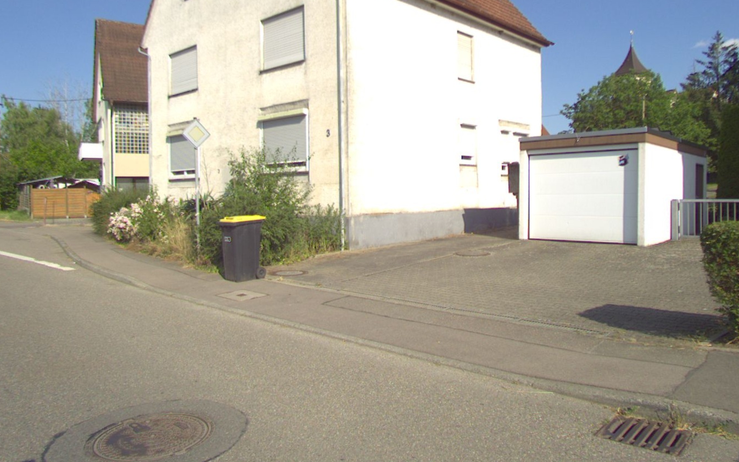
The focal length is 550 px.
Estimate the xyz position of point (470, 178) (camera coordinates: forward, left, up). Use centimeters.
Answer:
(1649, -307, 157)

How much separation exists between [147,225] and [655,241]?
1186cm

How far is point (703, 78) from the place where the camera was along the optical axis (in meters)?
71.8

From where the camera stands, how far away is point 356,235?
12.9m

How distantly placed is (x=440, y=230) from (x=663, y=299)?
27.7ft

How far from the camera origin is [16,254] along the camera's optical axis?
16385 millimetres

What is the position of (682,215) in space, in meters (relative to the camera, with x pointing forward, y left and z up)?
(12.96, -7.44, 0.37)

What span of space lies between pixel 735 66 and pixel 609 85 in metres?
16.0

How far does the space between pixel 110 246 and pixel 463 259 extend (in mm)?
11141

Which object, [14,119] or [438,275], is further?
[14,119]

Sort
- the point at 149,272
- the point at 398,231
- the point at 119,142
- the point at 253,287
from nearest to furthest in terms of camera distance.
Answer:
the point at 253,287 < the point at 149,272 < the point at 398,231 < the point at 119,142

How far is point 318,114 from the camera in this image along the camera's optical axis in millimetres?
13309

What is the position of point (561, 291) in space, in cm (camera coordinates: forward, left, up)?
(795, -278, -84)

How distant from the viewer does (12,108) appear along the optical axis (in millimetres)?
67439

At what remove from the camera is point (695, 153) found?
1482cm

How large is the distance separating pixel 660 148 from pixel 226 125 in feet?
37.8

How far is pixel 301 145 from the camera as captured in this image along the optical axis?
13.8 m

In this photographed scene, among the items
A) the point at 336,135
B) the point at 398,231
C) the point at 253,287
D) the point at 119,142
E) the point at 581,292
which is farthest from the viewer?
the point at 119,142

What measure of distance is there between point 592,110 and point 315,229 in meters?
62.9

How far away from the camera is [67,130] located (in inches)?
3118

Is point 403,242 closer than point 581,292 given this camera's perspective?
No

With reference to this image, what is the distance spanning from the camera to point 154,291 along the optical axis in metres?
9.31
